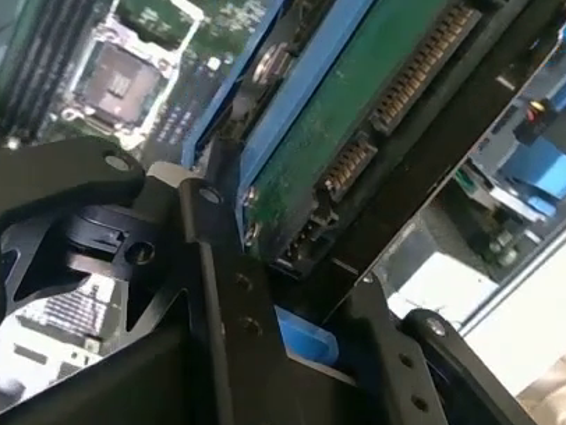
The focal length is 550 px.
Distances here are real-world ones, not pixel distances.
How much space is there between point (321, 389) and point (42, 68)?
438 millimetres

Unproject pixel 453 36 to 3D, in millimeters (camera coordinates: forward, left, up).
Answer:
(91, -28, 29)

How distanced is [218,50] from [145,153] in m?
0.114

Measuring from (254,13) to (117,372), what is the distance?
0.412 meters

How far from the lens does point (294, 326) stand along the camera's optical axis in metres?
0.105

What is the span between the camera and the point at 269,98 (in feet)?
0.468

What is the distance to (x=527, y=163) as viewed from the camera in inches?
15.65

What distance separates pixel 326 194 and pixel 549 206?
1.089 feet

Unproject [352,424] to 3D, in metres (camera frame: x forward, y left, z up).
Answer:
(0.085, -0.011, -0.033)

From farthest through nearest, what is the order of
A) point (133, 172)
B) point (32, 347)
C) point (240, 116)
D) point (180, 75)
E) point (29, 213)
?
point (180, 75), point (32, 347), point (240, 116), point (133, 172), point (29, 213)

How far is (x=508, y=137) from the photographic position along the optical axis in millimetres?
381

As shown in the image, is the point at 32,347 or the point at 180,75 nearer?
the point at 32,347

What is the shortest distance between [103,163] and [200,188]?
0.83 inches

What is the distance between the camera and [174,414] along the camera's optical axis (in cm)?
6.9

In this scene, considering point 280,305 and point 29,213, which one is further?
point 280,305

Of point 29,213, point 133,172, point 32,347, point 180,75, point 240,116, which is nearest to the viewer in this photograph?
point 29,213

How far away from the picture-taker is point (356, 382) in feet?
0.313

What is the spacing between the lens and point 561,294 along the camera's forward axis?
0.650m

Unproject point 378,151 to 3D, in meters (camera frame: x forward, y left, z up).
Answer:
(0.100, -0.017, 0.011)

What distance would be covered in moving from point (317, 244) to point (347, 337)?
0.73 inches

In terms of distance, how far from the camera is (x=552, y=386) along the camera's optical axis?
93.2 cm

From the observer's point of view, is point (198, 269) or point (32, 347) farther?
point (32, 347)

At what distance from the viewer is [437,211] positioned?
467mm
